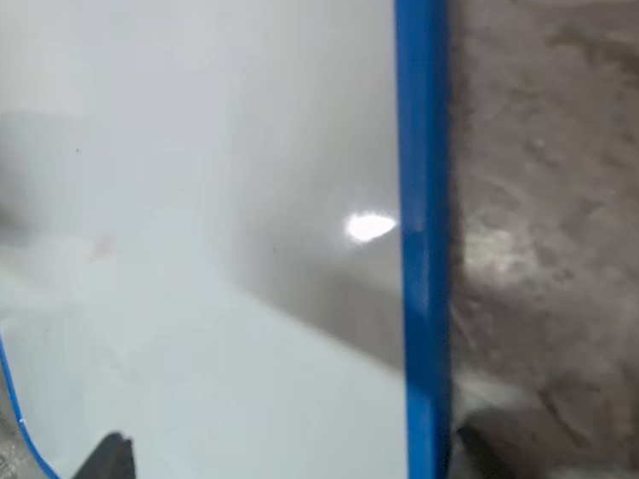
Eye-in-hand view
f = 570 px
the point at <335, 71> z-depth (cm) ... 8.7
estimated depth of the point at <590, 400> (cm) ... 8.6
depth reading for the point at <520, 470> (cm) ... 9.9
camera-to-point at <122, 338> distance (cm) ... 17.2
